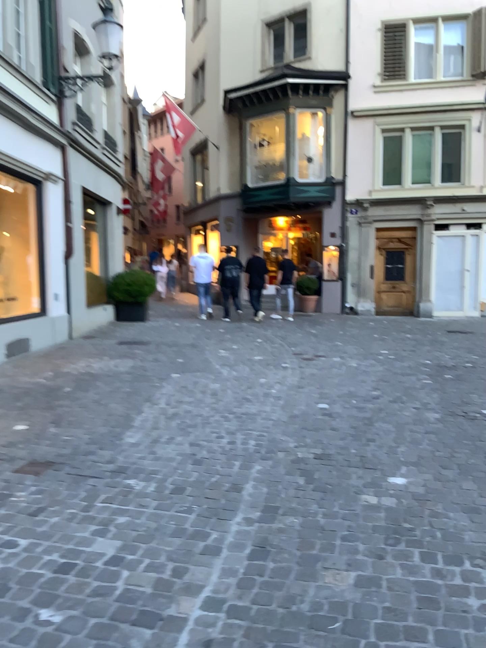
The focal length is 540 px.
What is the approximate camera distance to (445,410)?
14.6 ft

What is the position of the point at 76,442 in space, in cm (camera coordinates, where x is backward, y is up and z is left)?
(-366, -85, 112)

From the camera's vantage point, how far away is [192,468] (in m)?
3.27

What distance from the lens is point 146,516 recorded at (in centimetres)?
265

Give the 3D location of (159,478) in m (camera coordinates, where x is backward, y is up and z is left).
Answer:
(-3.11, -0.93, 0.48)

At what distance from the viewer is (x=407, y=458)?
338cm

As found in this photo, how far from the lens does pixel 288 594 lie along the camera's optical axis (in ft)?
6.71

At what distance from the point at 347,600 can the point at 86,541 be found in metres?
1.16

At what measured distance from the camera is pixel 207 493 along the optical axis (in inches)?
115

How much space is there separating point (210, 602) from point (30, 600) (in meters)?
0.66

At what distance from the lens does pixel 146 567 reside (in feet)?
7.29

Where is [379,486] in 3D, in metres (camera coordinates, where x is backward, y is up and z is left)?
(-2.97, -0.93, -0.76)

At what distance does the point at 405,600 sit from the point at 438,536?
0.51 m

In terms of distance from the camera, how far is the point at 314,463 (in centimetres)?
334

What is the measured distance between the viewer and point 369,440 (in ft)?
12.3
